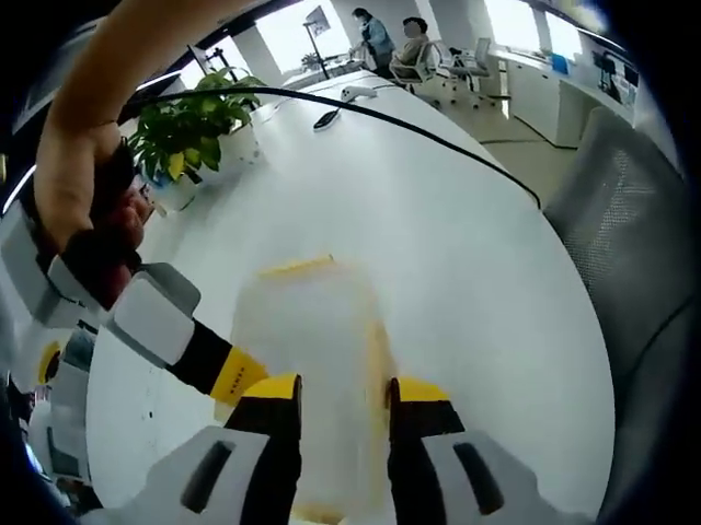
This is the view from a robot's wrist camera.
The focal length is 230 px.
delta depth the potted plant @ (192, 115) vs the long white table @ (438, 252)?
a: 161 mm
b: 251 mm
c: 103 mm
c
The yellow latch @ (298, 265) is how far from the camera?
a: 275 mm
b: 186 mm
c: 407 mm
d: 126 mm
a
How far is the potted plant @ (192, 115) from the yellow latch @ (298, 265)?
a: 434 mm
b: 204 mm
a
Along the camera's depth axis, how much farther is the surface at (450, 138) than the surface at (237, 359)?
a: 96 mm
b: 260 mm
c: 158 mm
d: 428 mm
b
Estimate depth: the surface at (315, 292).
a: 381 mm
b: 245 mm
b
